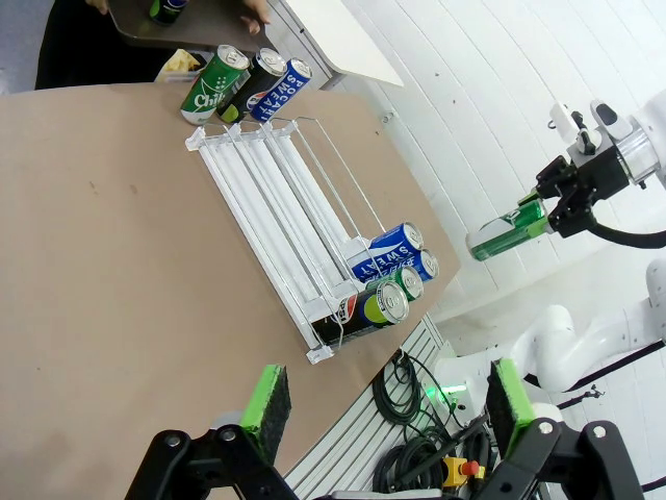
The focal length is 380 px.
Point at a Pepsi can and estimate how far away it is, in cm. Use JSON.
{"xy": [399, 244], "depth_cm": 58.3}
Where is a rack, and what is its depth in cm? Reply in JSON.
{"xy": [302, 244], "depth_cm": 59.7}
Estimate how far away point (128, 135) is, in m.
0.45
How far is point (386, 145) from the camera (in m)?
1.03
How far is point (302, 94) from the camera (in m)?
0.81
